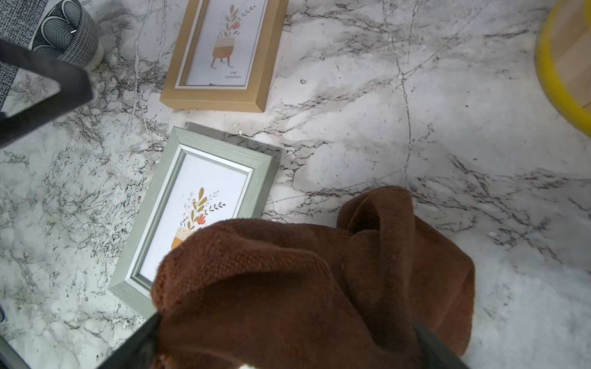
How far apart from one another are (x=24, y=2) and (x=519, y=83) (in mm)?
888

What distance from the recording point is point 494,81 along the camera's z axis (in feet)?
0.721

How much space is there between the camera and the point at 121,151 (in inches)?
13.60

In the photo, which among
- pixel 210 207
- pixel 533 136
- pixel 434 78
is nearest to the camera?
pixel 533 136

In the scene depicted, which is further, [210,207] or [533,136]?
[210,207]

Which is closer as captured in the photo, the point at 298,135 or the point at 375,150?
the point at 375,150

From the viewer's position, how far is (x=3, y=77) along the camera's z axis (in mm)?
499

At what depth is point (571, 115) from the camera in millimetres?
194

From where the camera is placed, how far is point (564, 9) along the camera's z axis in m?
0.184

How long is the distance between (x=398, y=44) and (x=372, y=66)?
0.101 feet

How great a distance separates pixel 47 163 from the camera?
0.391m

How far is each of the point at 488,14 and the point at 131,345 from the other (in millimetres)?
330

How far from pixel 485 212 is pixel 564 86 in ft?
0.324

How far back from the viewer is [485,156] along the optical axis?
0.211 meters

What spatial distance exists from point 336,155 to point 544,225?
0.530ft

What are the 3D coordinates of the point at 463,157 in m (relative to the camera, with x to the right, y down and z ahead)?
(0.139, -0.021, 0.215)

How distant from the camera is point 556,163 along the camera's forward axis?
0.644 feet

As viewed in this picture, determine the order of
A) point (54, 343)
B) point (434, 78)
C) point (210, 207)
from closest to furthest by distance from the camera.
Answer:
point (434, 78), point (210, 207), point (54, 343)

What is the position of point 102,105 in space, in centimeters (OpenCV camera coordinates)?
(-30.8, -11.8, 37.9)

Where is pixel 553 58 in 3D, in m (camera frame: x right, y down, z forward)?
(0.189, -0.087, 0.193)

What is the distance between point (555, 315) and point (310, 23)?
0.322 metres

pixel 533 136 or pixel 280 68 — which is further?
pixel 280 68

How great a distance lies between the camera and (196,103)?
0.303 metres
